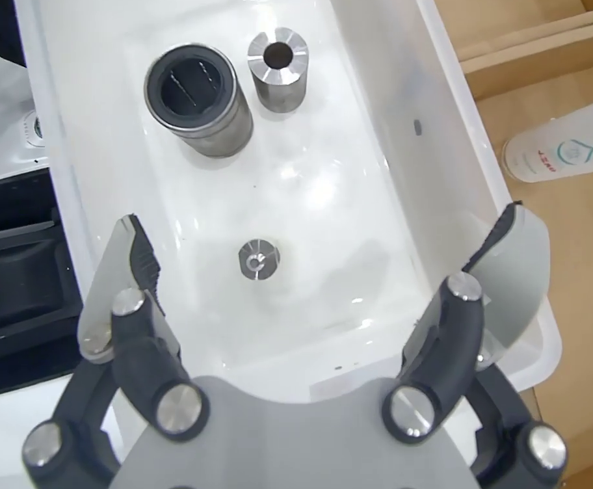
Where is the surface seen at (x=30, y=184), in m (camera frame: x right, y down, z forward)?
(-0.415, -0.092, 0.477)

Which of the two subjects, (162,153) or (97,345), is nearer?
(97,345)

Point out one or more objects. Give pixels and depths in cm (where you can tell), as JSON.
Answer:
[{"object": "black-lined metal bearing", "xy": [201, 103]}, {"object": "silver collet", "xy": [279, 68], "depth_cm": 18.9}]

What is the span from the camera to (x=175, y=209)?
235 mm

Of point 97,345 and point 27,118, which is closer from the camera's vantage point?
point 97,345

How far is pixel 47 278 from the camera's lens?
54.1cm

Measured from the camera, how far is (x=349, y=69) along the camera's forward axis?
0.224 metres

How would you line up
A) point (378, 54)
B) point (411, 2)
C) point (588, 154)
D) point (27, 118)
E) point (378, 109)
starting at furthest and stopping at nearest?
point (27, 118) > point (378, 109) > point (378, 54) > point (588, 154) > point (411, 2)

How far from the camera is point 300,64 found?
6.95 inches

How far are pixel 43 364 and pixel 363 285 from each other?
568mm

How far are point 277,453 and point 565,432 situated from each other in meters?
0.297

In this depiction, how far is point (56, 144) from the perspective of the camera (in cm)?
13.6

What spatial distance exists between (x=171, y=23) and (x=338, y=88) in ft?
0.466

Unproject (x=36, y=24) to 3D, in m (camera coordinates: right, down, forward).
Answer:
(-0.129, -0.106, 0.135)

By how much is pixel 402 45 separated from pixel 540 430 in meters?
0.177

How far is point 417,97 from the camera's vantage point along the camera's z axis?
0.164m

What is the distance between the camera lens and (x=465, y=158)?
0.143 metres

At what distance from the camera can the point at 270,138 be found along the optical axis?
230 millimetres
